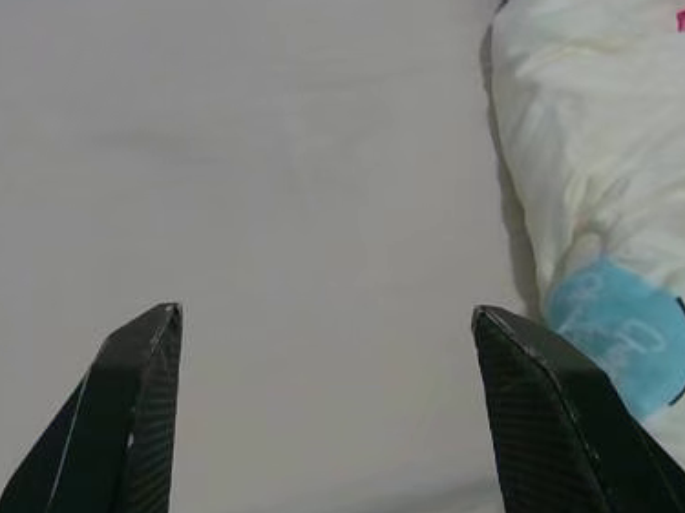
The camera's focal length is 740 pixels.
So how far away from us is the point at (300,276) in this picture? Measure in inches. The point at (300,276) sits about 16 inches away.
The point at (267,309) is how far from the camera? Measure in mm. Looks like 400 millimetres.
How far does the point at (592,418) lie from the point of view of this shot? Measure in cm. I'd say 8 centimetres.
